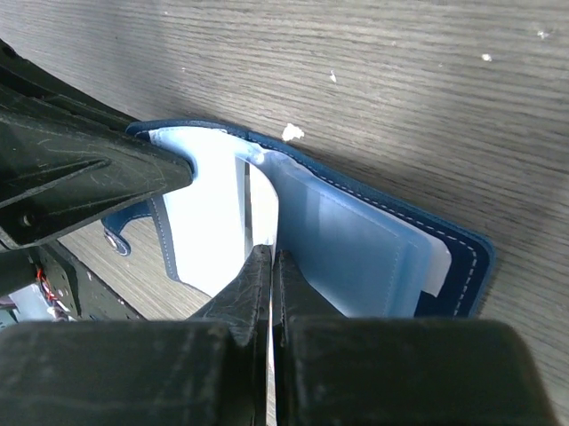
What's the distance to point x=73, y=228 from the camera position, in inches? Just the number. 7
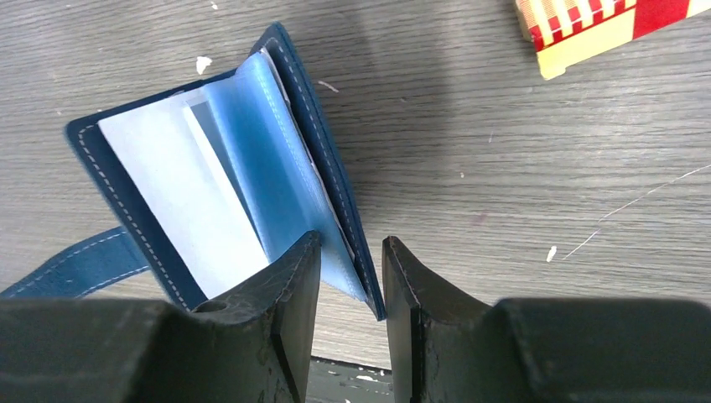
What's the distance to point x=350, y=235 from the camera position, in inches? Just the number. 5
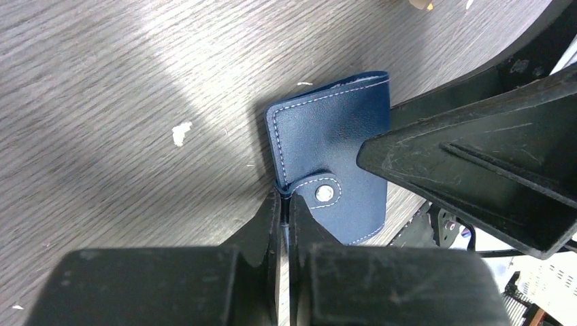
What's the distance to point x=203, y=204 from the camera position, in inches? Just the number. 5
